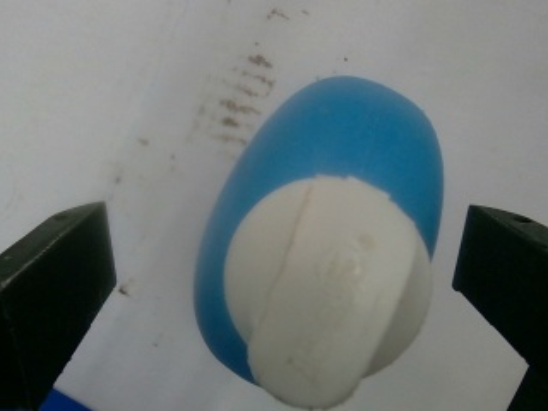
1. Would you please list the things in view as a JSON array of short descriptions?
["blue rounded object with a white ridged top", "two dark gripper fingers", "pale surface with brown marks", "blue patch at the bottom left edge"]
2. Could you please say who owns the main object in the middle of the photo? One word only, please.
Unknown
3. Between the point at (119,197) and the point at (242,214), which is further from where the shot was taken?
point at (119,197)
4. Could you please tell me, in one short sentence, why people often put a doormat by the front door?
It lets people wipe dirt off their shoes before coming inside.
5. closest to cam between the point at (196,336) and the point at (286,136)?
point at (286,136)
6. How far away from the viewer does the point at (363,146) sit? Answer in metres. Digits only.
0.078
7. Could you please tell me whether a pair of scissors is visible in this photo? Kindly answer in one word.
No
